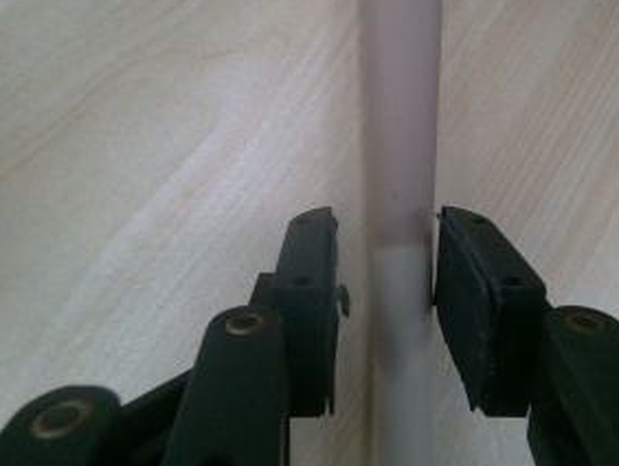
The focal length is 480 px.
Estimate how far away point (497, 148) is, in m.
0.134
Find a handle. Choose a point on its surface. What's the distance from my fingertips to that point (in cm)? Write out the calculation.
Where the fingertips would meet: pixel (384, 245), depth ≈ 11.2 cm
Handle: pixel (402, 86), depth ≈ 10.9 cm
Forward = object depth - fingertip depth = 10.9 - 11.2 = -0.3 cm
Right of the fingertips ≈ 0.4 cm
Down from the fingertips ≈ -3.6 cm
Distance = √(forward² + right² + down²) = √((-0.3)² + 0.4² + (-3.6)²) = 3.6 cm
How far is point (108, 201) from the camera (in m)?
0.113
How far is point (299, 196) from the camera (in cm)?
12.1
